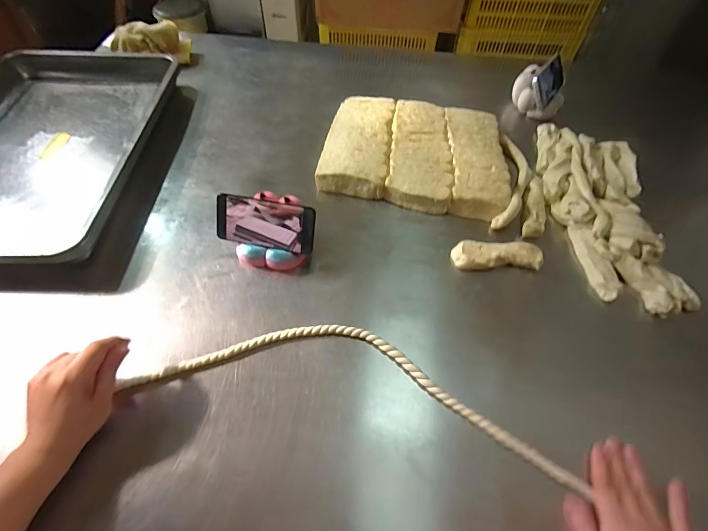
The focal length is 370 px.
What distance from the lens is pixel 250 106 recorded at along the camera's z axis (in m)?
0.895

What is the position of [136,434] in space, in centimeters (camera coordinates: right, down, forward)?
(-26.7, 20.7, 45.6)

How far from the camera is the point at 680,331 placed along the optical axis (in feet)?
3.531

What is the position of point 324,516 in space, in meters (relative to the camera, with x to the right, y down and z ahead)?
(-0.033, 0.278, 0.411)

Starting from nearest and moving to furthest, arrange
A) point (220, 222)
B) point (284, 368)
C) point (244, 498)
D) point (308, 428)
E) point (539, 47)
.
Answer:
point (244, 498) < point (308, 428) < point (284, 368) < point (220, 222) < point (539, 47)

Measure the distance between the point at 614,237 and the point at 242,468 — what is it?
0.662 m

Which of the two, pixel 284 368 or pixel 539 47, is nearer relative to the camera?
pixel 284 368

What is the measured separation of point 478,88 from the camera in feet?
3.299

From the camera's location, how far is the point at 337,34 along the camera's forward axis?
1.945 metres

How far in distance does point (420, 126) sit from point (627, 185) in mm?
425

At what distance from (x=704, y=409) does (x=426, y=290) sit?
1000mm

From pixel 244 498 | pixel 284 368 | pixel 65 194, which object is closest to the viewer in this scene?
pixel 244 498

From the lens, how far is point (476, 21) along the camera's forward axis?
179.0 centimetres

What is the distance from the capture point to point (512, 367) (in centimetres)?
54.6

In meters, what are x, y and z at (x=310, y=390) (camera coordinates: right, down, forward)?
(-0.057, 0.164, 0.488)

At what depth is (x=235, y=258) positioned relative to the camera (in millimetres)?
620

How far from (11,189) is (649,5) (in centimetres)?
258.4

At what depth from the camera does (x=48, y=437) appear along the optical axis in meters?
0.392

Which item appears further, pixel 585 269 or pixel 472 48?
pixel 472 48

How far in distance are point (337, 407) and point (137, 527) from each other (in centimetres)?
24.5

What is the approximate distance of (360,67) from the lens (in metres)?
1.004

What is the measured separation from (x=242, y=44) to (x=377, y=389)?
1.021 m
